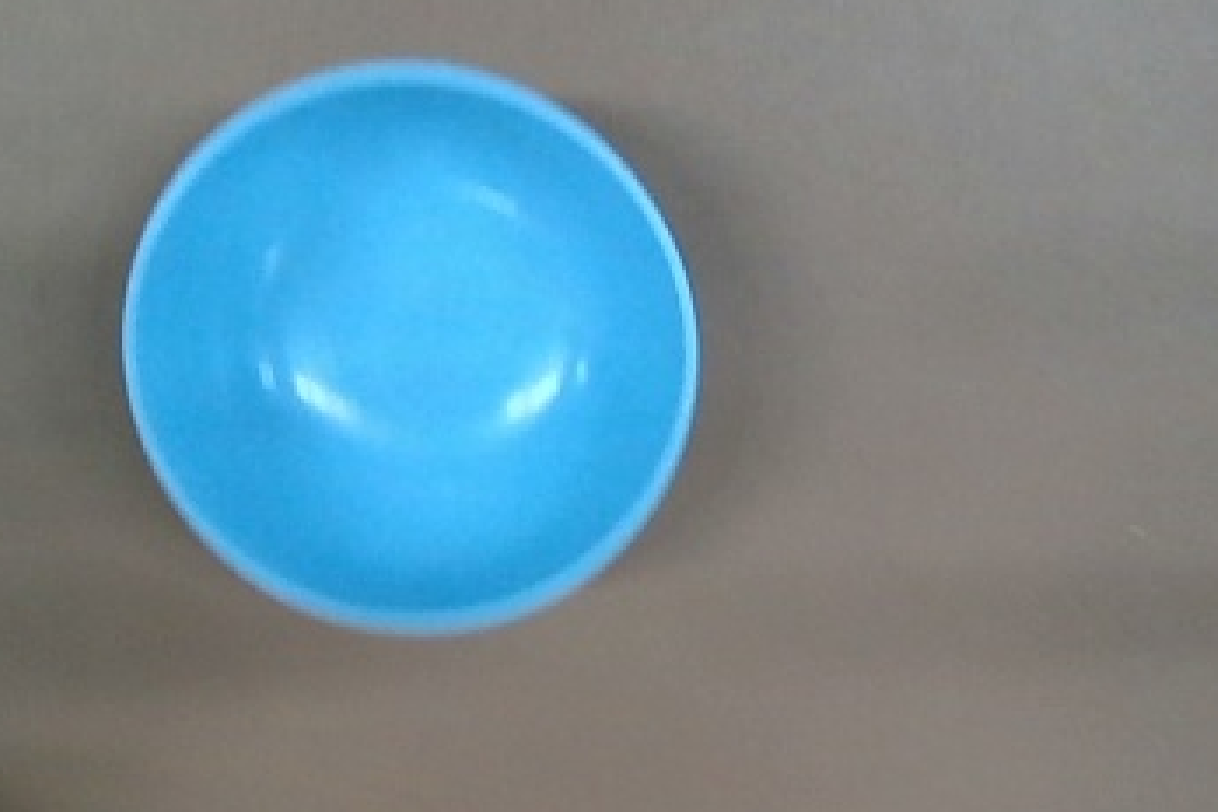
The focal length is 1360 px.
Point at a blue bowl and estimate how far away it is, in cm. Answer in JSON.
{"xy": [418, 337], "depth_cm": 36.6}
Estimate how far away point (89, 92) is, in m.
0.349
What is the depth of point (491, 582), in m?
0.349
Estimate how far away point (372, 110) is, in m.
0.313
